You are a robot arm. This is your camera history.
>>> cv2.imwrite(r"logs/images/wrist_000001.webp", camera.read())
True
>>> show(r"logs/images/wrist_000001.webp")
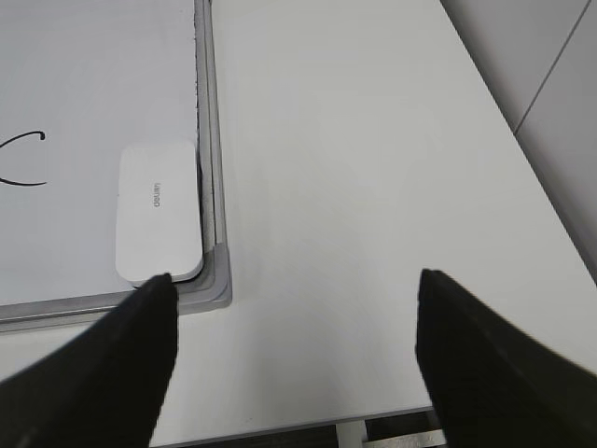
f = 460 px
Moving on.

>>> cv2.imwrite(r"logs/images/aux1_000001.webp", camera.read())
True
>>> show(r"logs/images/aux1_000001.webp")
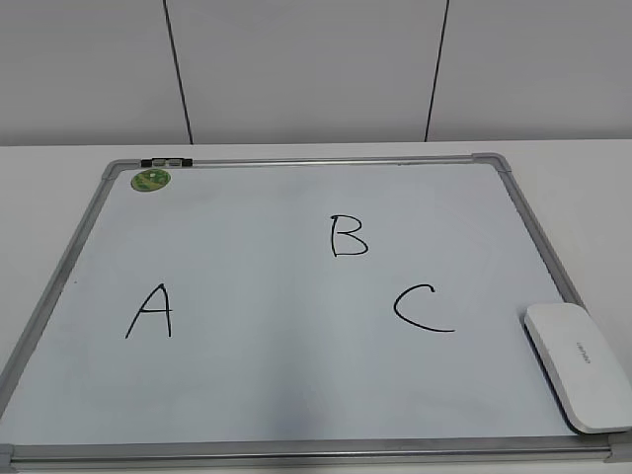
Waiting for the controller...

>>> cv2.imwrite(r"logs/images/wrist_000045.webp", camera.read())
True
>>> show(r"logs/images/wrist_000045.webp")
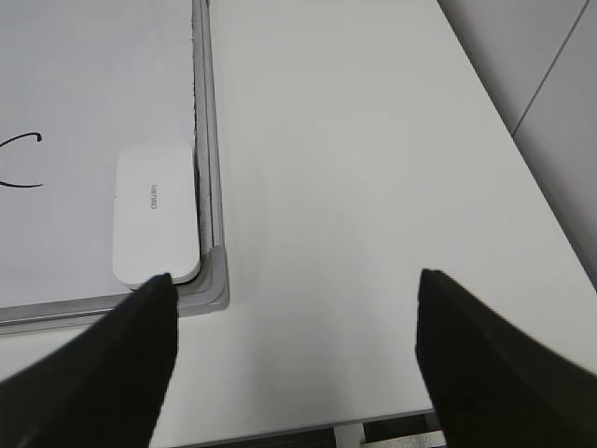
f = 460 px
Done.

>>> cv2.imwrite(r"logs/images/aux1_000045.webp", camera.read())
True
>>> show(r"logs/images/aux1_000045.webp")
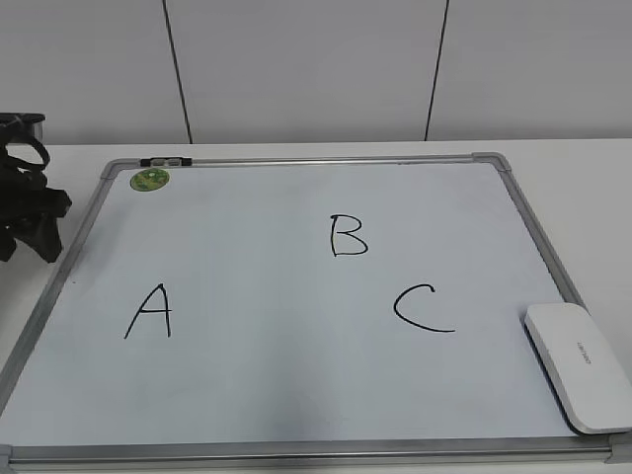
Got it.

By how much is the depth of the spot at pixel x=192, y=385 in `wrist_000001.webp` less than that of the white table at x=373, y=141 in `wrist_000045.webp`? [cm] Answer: 13.8
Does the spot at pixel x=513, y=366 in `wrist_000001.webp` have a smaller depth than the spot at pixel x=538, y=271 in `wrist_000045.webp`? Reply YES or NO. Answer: YES
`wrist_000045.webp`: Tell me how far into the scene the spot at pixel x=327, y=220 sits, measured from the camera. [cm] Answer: 39.6
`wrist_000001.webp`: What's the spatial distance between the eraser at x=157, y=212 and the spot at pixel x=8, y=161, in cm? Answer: 16.2
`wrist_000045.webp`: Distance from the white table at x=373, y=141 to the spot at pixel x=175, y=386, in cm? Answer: 28.0
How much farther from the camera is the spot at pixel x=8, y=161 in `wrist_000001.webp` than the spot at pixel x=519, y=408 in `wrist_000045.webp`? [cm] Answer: 33.7
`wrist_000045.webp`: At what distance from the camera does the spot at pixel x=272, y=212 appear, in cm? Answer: 39.9
